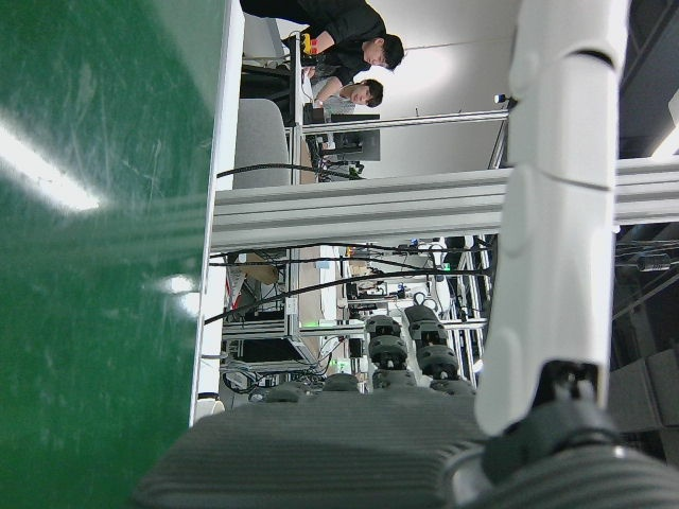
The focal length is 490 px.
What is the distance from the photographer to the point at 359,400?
0.374 ft

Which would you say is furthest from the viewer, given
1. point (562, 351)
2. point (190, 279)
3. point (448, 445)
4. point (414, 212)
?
point (414, 212)

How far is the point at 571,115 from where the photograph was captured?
7.7cm

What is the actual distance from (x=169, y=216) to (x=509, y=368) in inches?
10.06

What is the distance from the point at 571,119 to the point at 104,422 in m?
0.21

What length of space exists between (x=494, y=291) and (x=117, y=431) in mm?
203

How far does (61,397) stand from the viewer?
0.18m

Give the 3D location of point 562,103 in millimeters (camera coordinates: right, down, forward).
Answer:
(36, -25, 79)

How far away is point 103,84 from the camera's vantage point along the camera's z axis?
21.8cm

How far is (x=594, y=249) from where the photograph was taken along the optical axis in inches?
2.59

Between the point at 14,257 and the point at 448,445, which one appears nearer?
the point at 448,445

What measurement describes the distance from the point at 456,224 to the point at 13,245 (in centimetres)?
41.1

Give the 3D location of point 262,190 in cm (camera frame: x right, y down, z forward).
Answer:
(-8.5, -7.3, 53.3)

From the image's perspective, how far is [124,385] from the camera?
0.744ft

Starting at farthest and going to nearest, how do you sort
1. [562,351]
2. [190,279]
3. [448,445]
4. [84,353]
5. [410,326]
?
[190,279]
[410,326]
[84,353]
[448,445]
[562,351]

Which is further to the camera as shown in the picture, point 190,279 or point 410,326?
point 190,279

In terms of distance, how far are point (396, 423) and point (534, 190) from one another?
55mm

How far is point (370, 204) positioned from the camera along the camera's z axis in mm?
512

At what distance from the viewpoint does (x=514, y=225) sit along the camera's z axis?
0.07 metres

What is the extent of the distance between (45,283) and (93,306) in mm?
32

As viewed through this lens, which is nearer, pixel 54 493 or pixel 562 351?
pixel 562 351

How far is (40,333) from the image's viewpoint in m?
0.17

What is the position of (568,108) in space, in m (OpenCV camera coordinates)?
(0.036, -0.024, 0.078)
